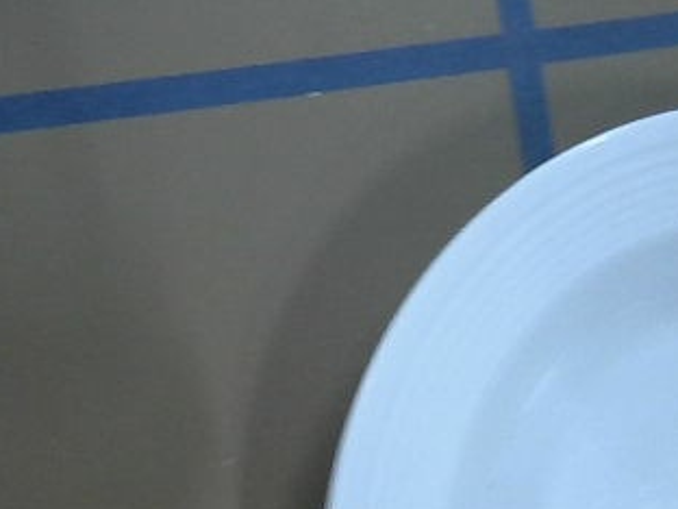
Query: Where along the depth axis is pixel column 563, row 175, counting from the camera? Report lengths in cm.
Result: approx. 24.9 centimeters
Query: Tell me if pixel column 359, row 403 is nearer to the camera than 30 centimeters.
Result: yep
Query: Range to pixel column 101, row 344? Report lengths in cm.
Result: approx. 26.4 centimeters
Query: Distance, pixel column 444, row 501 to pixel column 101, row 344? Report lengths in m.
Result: approx. 0.097 meters
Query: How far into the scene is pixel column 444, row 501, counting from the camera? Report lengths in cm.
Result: approx. 24.5 centimeters
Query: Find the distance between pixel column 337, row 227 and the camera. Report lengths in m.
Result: approx. 0.276 meters
